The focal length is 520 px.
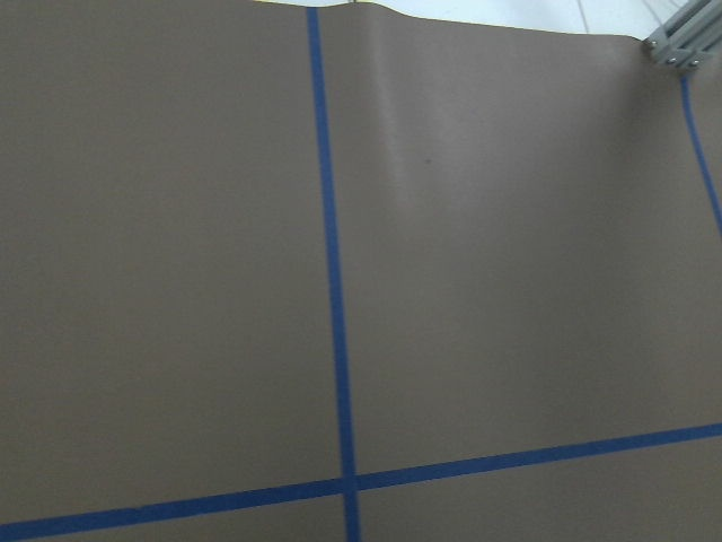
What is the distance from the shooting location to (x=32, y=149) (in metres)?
0.356

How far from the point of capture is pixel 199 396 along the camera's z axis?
0.359 meters

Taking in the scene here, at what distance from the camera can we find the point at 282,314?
394 mm

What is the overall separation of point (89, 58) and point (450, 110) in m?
0.301

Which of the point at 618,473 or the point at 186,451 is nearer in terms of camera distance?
the point at 186,451

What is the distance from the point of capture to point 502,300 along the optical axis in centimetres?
44.4

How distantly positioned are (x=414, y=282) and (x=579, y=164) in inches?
8.52

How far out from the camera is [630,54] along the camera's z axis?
557 millimetres

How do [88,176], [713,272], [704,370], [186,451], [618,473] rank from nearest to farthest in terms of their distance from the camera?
1. [186,451]
2. [88,176]
3. [618,473]
4. [704,370]
5. [713,272]

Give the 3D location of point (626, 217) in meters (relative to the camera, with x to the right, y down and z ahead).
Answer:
(0.256, -0.054, 0.505)

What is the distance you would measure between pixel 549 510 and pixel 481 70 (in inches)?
15.44

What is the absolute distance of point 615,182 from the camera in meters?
0.511

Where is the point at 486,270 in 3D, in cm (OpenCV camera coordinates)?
(10.8, -0.2, 44.9)

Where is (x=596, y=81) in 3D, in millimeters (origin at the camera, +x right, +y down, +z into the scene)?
(240, -196, 535)

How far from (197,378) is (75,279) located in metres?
0.105

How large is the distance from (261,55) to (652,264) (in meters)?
0.409

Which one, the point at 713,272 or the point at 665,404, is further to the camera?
the point at 713,272

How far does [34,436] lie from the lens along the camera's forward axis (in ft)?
1.049

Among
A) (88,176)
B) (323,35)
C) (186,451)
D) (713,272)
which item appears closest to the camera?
(186,451)

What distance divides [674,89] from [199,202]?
1.687 feet

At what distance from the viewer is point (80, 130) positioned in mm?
373

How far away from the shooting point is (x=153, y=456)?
33.9 centimetres

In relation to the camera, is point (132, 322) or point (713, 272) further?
point (713, 272)
